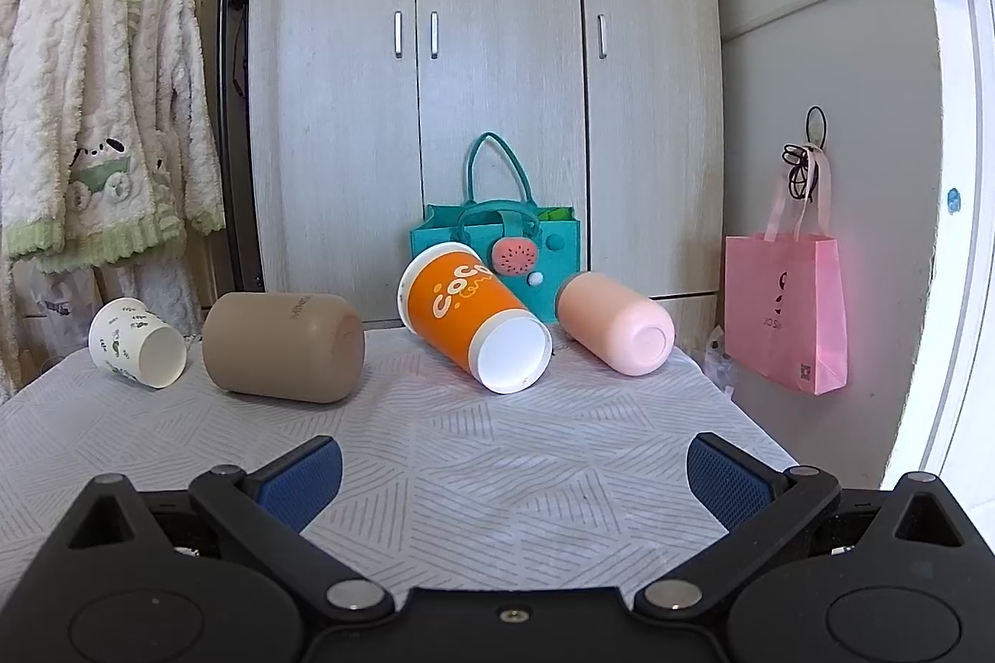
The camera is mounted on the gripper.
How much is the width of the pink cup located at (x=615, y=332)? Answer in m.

~0.058 meters.

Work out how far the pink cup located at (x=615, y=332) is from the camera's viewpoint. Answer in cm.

~38.4 centimeters.

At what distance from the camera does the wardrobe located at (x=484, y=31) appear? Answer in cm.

~97.8 centimeters.

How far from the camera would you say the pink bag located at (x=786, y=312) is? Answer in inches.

~34.2 inches.

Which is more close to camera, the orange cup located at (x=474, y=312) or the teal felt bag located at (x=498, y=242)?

The orange cup.

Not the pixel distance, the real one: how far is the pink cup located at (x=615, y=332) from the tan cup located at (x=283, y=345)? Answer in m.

~0.231 meters.

